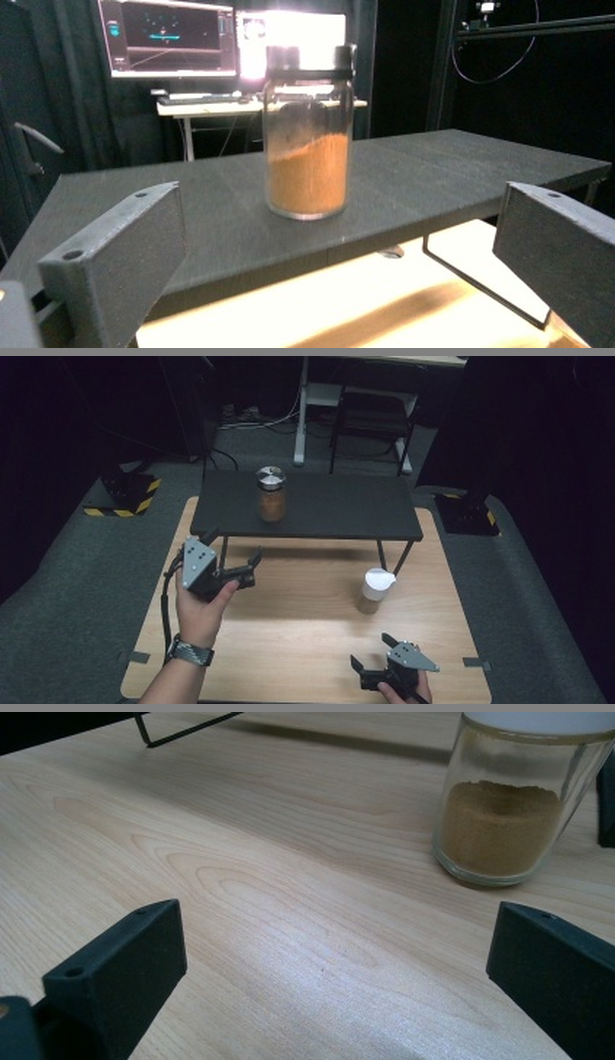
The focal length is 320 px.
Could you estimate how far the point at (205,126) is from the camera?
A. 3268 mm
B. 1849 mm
B
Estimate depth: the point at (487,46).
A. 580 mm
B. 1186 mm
B
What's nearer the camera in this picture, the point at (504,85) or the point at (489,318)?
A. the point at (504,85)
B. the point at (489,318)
B
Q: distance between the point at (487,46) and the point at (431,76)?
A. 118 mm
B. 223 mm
B
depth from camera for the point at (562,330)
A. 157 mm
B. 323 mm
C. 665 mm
B
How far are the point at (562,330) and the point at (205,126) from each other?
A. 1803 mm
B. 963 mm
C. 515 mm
A
